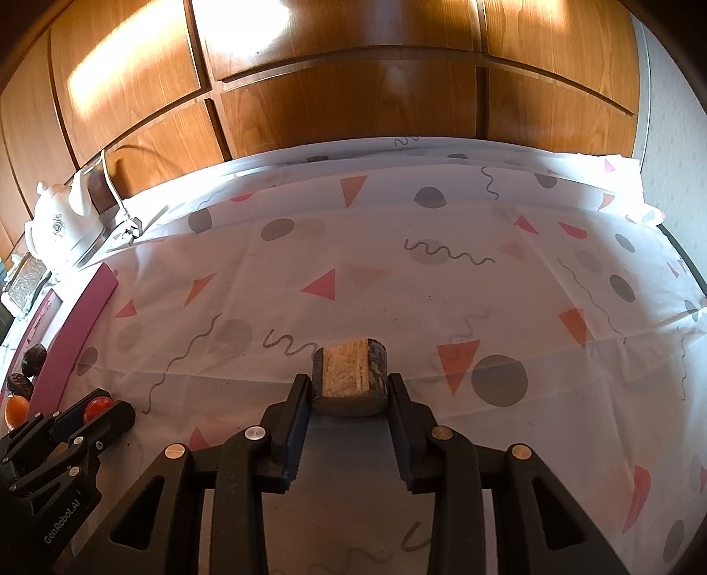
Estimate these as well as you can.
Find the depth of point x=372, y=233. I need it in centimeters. 20.7 cm
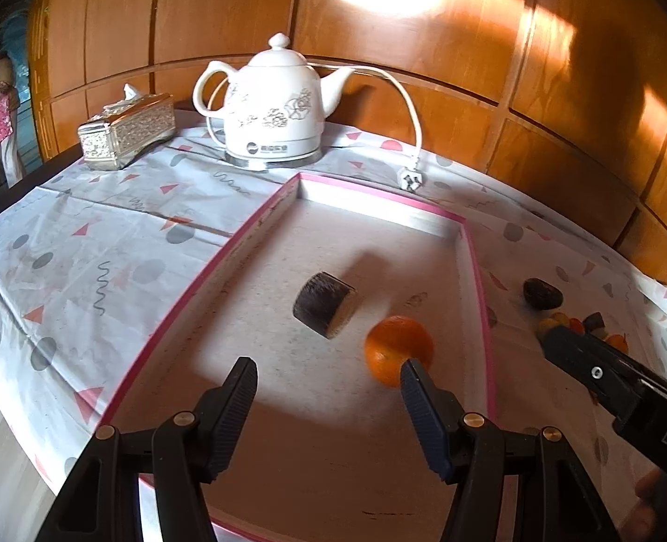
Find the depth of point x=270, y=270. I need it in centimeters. 22.0 cm
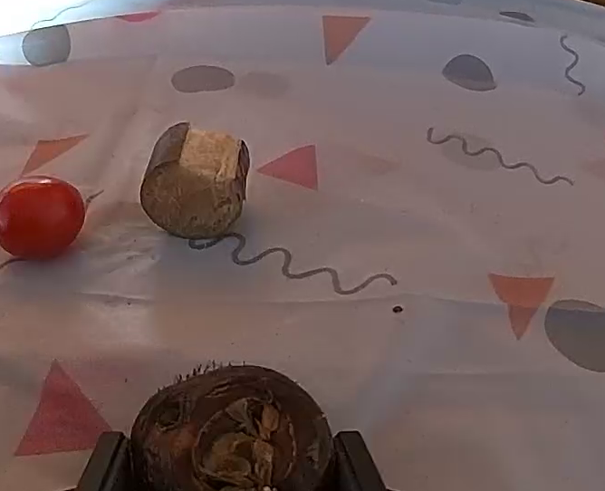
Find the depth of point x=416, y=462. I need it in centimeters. 12.1 cm
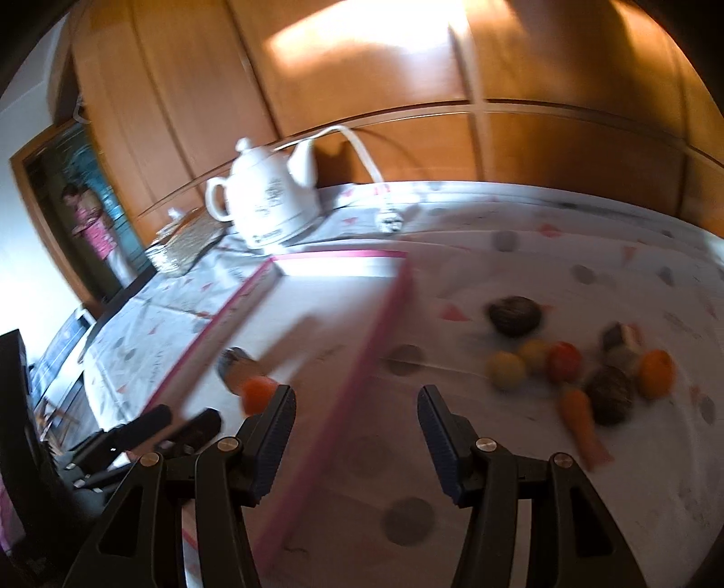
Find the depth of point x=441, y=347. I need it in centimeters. 21.1 cm
